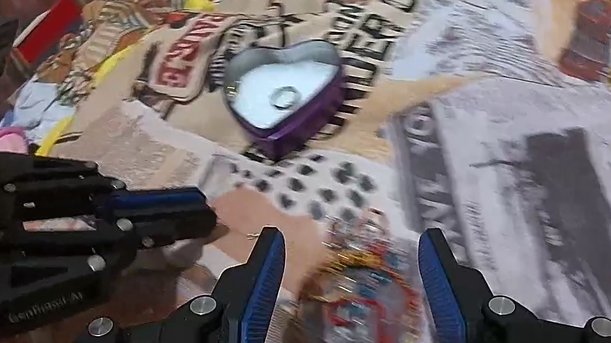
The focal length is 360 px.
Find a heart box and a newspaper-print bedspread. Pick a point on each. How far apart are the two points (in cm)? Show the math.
Heart box: at (293, 75), depth ~ 27.8 cm
Newspaper-print bedspread: at (526, 106), depth ~ 22.0 cm
Difference in the image plane ~ 16.8 cm
Depth difference = 27.8 - 22.0 = 5.8 cm
Distance = sqrt(difference in the image plane**2 + depth difference**2) = sqrt(16.8**2 + 5.8**2) = 17.8 cm
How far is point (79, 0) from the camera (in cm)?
127.4
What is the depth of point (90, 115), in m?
0.35
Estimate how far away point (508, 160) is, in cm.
19.8
